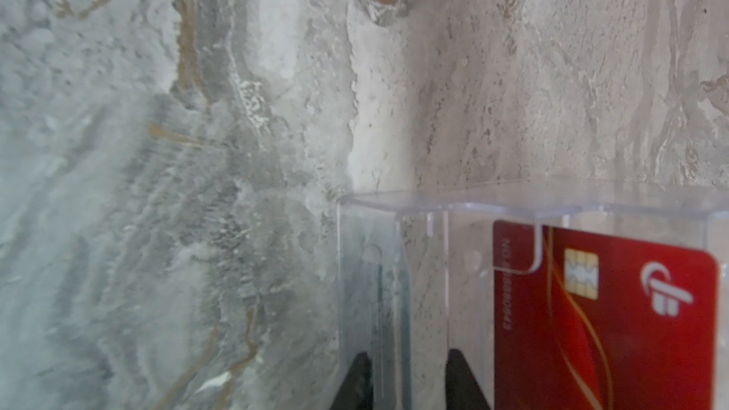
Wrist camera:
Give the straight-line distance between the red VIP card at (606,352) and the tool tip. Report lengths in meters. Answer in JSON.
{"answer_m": 0.049}
